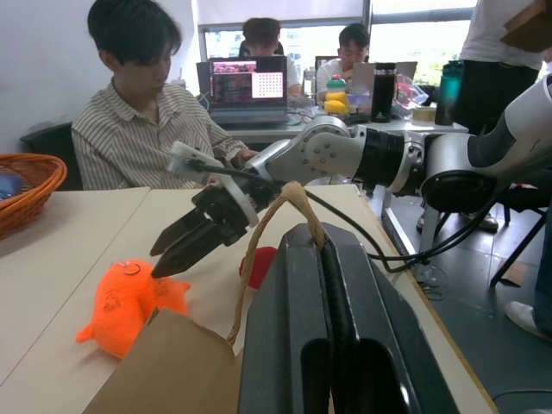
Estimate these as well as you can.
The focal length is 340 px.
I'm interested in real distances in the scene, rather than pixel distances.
point (160, 240) → point (348, 244) length = 34 cm
depth to point (280, 248) = 8 cm
measured distance point (449, 204) to point (81, 134) = 82 cm
point (449, 178) distance from point (148, 101) = 80 cm
further back: point (160, 240) or point (348, 244) = point (160, 240)
point (449, 204) range from camera = 35 cm
point (148, 101) depth (from camera) = 90 cm
